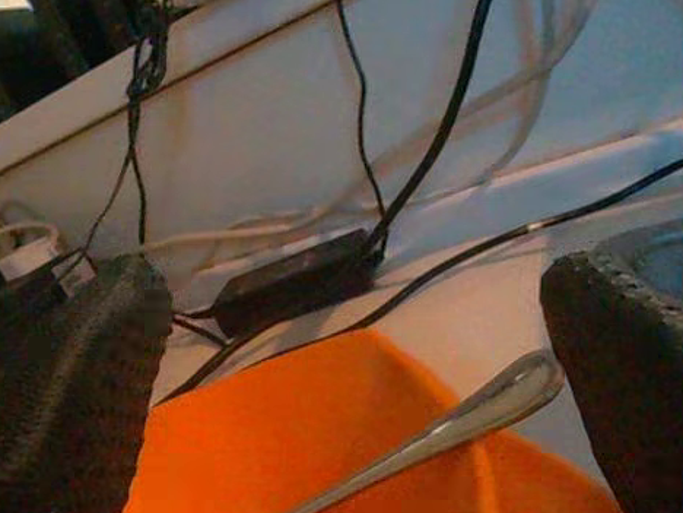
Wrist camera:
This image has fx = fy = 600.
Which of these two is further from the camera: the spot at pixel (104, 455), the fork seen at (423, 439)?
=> the fork seen at (423, 439)
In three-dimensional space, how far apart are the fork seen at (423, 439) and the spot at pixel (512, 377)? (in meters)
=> approximately 0.032 m
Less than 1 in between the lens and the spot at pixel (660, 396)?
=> no
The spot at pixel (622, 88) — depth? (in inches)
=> approximately 14.8 in
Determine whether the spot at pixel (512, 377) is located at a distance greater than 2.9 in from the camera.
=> yes
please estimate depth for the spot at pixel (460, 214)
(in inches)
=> approximately 17.2 in
